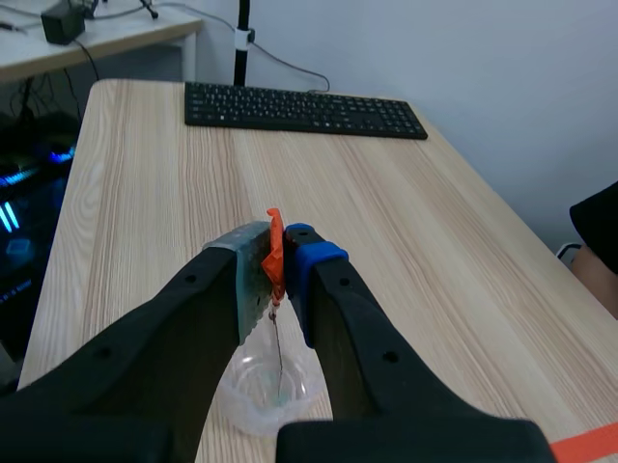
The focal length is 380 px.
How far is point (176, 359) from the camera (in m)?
0.08
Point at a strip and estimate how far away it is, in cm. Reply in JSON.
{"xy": [279, 352], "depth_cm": 33.4}
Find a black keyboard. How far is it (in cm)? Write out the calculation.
Pixel: (299, 108)
Endpoints: (184, 103), (416, 118)
Apparent span = sqrt((416 - 184)^2 + (118 - 103)^2) = 232 px
True span: about 41.3 cm
Depth = focal length * true span / apparent span = 380 * 41.3 / 232 = 67.6 cm
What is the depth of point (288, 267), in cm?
11.9
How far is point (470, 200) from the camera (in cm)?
57.2
